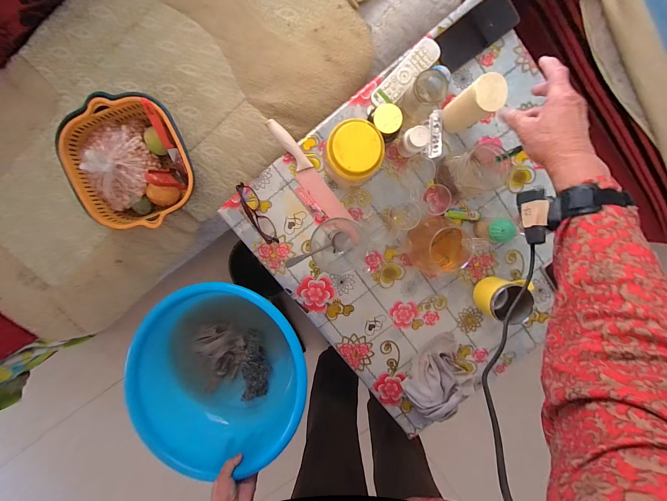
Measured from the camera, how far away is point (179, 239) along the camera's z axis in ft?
2.48

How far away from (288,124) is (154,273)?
0.55 metres

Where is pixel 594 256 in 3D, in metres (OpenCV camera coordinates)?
(0.269, 0.006, 0.295)

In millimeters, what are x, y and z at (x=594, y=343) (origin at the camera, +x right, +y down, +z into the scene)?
(241, 86, 264)

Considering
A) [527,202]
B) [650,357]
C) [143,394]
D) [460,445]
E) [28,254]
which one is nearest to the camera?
[650,357]

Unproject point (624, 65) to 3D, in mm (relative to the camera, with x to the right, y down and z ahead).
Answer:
(748, -475, 735)

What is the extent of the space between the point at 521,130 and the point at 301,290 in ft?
1.56

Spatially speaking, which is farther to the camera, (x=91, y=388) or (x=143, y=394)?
(x=91, y=388)

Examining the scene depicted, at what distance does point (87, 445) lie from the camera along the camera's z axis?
140.2cm

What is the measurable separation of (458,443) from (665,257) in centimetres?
135.4

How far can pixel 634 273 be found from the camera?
0.885 feet

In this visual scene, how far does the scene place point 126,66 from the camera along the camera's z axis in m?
0.63

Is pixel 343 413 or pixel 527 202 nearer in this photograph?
pixel 527 202

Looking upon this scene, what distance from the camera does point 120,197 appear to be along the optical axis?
597mm

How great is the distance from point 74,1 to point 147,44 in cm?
14.8

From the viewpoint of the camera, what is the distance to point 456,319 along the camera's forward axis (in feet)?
2.11

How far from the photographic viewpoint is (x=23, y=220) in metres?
0.66

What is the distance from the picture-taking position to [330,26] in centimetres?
61.0

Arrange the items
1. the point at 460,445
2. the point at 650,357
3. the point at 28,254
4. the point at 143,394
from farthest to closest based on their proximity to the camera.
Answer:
the point at 460,445 > the point at 28,254 > the point at 143,394 > the point at 650,357

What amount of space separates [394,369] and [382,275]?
22.2 centimetres

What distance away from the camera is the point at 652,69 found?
2.315ft

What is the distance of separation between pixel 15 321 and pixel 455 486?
60.15 inches

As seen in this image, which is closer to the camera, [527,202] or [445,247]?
[527,202]
